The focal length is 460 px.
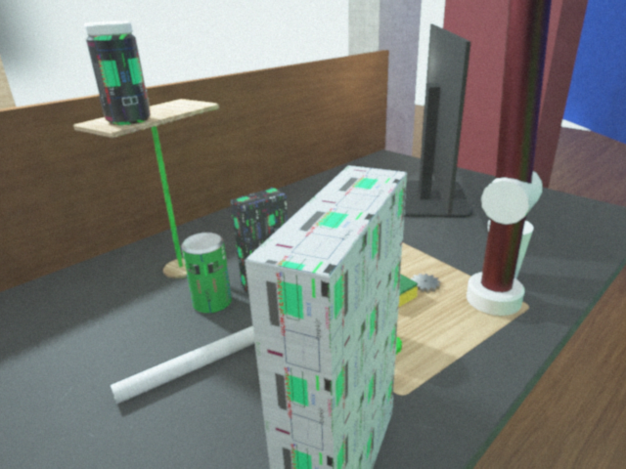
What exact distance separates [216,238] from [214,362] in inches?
7.71

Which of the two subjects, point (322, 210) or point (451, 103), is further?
point (451, 103)

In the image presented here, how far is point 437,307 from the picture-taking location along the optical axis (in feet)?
2.516

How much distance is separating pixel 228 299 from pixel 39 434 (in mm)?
315

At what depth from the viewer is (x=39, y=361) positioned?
69.0 centimetres

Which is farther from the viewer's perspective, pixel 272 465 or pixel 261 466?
pixel 261 466

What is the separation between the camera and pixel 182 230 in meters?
1.060

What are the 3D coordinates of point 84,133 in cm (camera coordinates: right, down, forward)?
(-42.7, -18.9, 87.6)

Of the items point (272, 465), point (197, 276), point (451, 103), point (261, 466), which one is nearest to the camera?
point (272, 465)

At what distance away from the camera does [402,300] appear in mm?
768

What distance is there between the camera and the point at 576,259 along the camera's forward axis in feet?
2.903

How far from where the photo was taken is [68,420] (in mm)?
589

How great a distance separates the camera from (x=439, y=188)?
3.310ft

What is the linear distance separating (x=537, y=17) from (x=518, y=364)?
457mm

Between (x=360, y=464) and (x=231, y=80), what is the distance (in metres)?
0.873

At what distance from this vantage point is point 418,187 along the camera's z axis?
1.216m

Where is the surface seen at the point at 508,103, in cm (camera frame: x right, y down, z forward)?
(26.3, -17.7, 61.8)
